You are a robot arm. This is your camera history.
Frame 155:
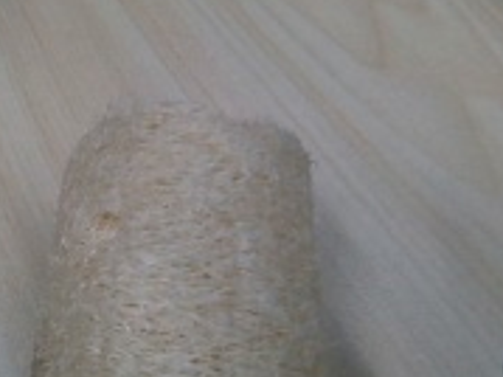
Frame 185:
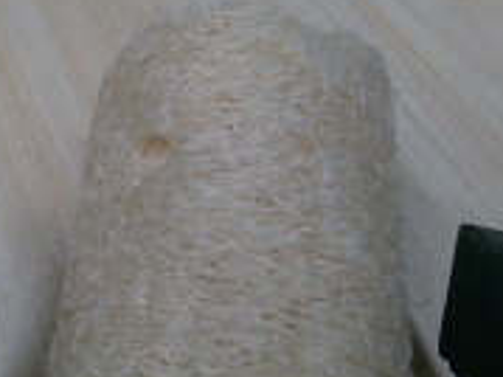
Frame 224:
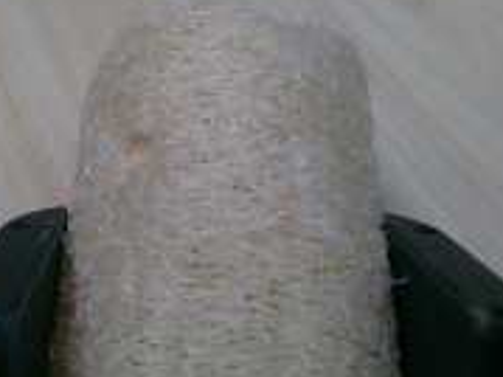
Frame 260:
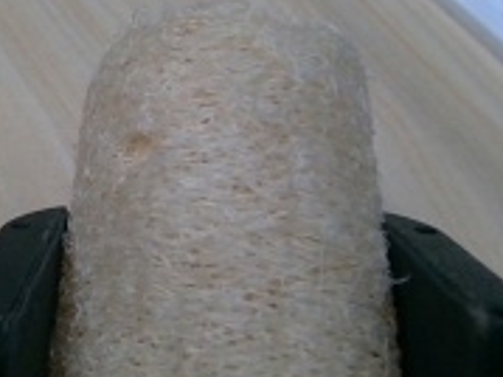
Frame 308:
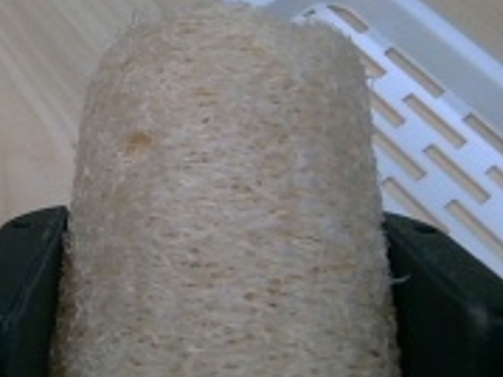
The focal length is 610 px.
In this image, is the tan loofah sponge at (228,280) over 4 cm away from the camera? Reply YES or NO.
YES

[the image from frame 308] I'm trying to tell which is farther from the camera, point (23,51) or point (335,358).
point (23,51)

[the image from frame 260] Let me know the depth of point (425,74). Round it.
19 cm

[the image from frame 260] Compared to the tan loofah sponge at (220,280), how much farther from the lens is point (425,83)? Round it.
11 cm

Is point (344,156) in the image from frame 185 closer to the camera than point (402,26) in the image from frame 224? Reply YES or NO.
YES

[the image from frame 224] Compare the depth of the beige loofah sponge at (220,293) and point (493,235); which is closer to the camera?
the beige loofah sponge at (220,293)

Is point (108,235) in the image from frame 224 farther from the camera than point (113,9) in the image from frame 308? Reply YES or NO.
NO

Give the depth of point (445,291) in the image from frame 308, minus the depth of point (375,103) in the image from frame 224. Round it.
-7 cm

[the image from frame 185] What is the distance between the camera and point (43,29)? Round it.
13 cm

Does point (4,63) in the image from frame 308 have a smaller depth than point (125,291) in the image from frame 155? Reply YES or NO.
NO

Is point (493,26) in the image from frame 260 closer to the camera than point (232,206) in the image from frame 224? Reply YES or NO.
NO

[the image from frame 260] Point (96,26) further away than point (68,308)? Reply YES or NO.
YES

